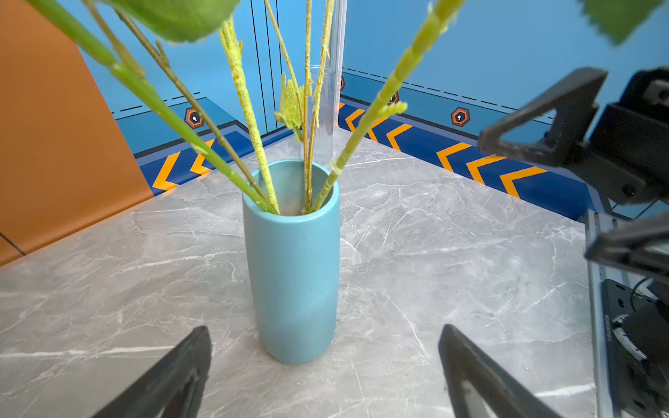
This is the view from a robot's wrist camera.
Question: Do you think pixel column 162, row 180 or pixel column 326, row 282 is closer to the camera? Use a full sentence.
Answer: Between pixel column 162, row 180 and pixel column 326, row 282, the one closer to the camera is pixel column 326, row 282.

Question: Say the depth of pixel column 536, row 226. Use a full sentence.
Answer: Pixel column 536, row 226 is at a depth of 47.4 cm.

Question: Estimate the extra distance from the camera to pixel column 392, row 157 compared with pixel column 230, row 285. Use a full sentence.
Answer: The difference in camera distance, pixel column 392, row 157 minus pixel column 230, row 285, is 30.0 cm.

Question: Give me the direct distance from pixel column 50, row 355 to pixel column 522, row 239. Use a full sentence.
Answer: The distance separating pixel column 50, row 355 and pixel column 522, row 239 is roughly 72.7 cm.

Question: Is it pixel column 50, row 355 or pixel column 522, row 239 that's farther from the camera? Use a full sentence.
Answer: Of pixel column 50, row 355 and pixel column 522, row 239, the more distant from the viewpoint is pixel column 522, row 239.

